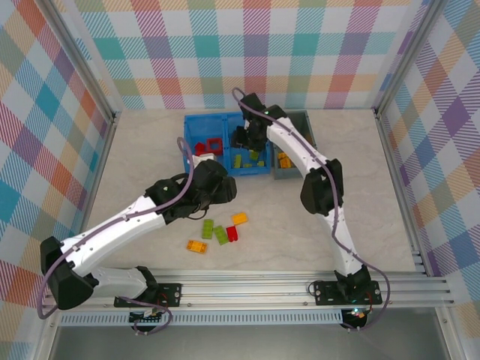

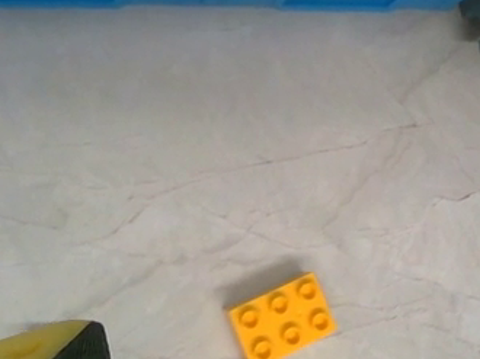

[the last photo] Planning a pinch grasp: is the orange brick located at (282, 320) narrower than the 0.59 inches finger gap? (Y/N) N
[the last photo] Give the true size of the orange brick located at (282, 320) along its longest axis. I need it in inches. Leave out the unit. 1.9
